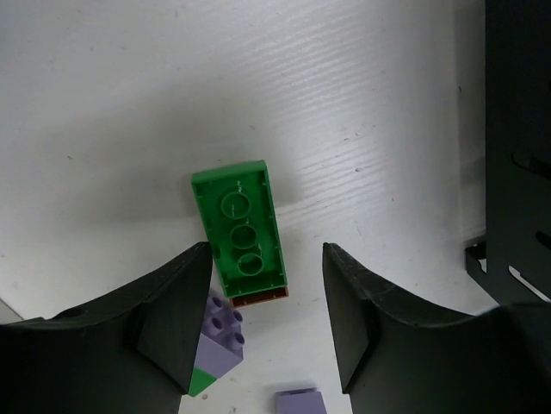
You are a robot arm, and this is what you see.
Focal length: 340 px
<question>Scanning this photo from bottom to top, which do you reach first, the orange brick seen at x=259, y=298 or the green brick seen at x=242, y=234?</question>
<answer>the orange brick</answer>
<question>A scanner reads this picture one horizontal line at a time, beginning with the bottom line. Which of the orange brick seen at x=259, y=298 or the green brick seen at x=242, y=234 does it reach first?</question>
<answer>the orange brick</answer>
